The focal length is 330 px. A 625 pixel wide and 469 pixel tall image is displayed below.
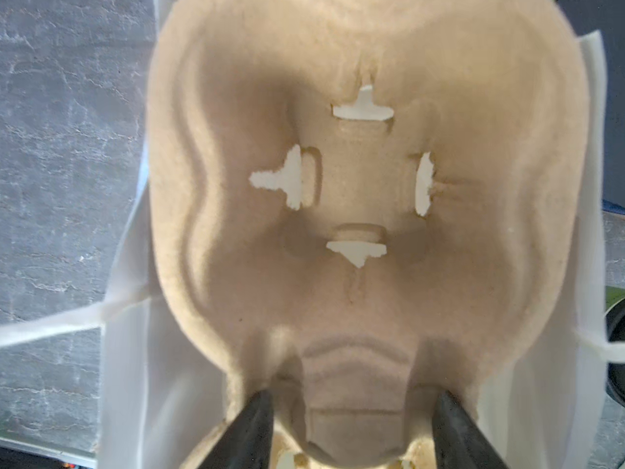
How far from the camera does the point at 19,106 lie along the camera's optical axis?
14.88 inches

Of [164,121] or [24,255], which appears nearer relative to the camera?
[164,121]

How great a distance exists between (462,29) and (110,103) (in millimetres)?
389

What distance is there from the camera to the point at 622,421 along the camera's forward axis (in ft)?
1.09

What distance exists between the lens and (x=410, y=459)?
3.70 inches

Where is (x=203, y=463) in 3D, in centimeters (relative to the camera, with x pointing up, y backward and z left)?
(-4.6, -7.7, 2.3)

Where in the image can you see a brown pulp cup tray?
[360, 92]

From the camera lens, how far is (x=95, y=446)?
399mm

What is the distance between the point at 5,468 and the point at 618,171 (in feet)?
2.22

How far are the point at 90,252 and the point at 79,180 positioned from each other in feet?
0.23

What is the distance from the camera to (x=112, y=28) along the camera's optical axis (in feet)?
1.18

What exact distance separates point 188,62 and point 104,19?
1.234 feet

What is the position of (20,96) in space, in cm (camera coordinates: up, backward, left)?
(13.5, -37.7, 29.8)

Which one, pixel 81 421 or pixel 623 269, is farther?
pixel 81 421

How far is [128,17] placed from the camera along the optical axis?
1.171ft

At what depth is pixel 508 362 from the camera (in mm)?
82

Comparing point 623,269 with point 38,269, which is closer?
point 623,269

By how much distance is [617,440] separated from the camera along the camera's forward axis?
335mm
